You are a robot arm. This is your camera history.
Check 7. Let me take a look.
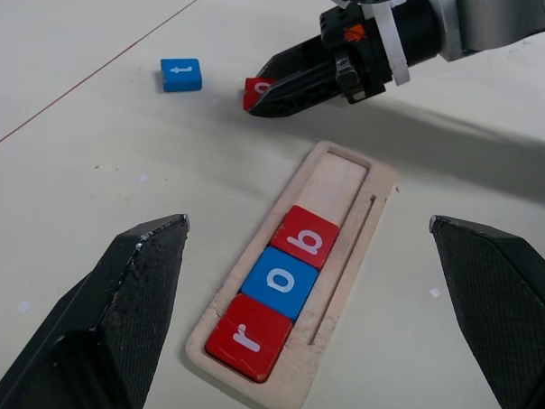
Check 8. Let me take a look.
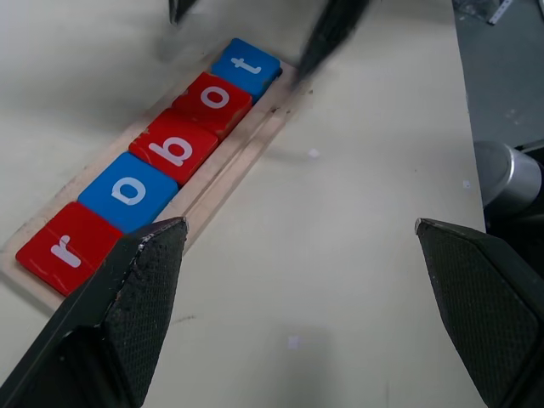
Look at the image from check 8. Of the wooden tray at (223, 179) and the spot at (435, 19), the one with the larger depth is the spot at (435, 19).
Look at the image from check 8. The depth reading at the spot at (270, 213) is 0.160 m.
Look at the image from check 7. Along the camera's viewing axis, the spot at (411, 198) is 0.233 m out.
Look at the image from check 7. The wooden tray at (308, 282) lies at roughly 0.186 m from the camera.
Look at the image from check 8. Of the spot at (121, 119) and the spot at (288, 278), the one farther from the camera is the spot at (121, 119).
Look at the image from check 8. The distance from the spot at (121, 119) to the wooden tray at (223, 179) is 0.062 m.
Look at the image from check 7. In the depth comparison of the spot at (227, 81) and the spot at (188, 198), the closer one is the spot at (188, 198).
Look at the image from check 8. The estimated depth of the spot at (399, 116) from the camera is 0.195 m.
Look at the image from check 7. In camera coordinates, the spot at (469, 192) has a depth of 0.240 m.
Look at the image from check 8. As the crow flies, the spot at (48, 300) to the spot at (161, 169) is 0.069 m.
